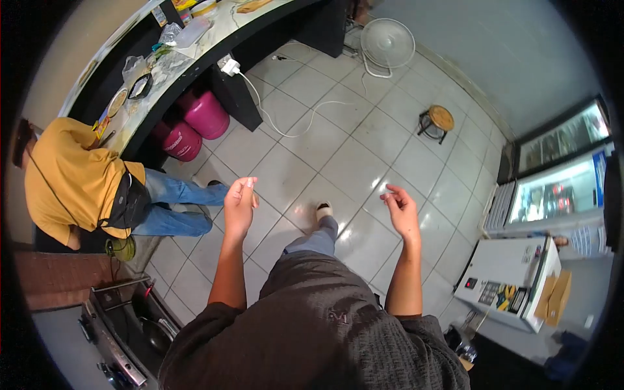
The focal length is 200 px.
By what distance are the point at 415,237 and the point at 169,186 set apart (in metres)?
1.112

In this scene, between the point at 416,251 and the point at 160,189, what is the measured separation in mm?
1093

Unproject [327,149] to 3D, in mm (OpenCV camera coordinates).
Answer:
(97, -396, 1505)

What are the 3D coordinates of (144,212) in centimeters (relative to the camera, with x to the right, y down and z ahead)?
(-82.1, 5.3, 70.3)

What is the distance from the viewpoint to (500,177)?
56.09 inches

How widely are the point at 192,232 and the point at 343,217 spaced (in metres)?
1.136

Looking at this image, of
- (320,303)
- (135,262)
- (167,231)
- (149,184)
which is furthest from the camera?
(135,262)

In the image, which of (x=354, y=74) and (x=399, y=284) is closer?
(x=399, y=284)

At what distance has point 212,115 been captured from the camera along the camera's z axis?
4.196 feet

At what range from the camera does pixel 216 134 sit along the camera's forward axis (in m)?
1.474

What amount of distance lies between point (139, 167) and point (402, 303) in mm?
1114

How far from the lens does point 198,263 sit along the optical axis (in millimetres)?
1339

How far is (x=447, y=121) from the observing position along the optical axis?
4.213ft

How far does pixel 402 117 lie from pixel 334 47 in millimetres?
1022

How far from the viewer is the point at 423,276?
4.609ft

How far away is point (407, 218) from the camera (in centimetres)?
41.5

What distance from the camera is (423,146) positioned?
153.4cm

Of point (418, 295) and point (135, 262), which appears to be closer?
point (418, 295)

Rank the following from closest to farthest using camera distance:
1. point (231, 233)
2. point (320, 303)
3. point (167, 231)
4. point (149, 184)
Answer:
1. point (320, 303)
2. point (231, 233)
3. point (149, 184)
4. point (167, 231)

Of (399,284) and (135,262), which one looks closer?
(399,284)

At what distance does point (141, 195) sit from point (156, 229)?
1.012 feet

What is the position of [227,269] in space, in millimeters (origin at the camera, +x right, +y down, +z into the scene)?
(-173, 135, 354)

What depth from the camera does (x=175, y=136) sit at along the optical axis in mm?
1153
